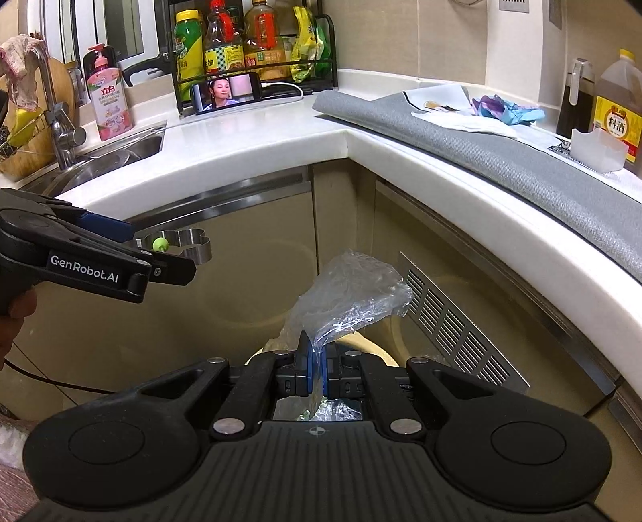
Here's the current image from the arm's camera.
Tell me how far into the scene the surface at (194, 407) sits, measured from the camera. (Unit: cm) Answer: I'd estimate 6.3 centimetres.
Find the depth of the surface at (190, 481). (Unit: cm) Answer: About 3.9 centimetres from the camera.
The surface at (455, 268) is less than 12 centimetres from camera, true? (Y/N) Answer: N
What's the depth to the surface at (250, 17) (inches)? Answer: It's roughly 20.7 inches from the lens.
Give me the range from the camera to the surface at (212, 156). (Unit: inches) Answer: 11.3 inches.
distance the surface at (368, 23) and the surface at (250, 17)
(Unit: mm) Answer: Somewhere around 285 millimetres.
